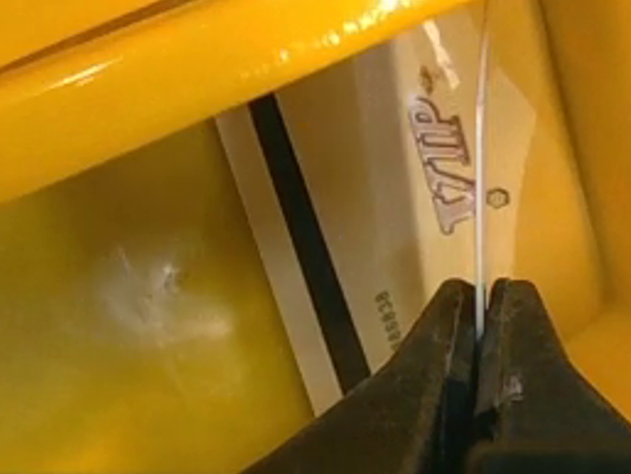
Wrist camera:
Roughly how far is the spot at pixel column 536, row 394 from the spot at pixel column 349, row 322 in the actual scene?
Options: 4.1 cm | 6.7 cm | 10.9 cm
10.9 cm
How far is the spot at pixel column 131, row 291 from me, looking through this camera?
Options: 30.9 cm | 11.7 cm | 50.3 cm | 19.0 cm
19.0 cm
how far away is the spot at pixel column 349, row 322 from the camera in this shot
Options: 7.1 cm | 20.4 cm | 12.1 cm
20.4 cm
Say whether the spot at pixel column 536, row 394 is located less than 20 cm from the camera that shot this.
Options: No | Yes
Yes
